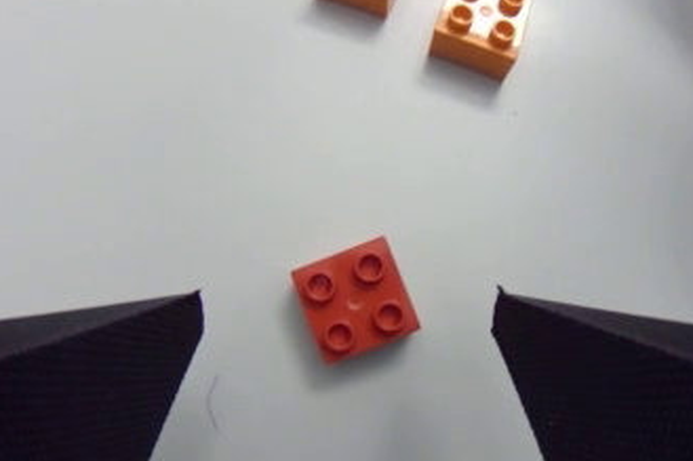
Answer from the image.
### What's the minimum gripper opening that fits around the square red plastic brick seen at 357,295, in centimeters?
3.2

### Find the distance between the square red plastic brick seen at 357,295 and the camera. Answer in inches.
5.6

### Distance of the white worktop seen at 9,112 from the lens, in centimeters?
18.2

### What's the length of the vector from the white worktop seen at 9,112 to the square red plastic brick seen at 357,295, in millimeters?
178

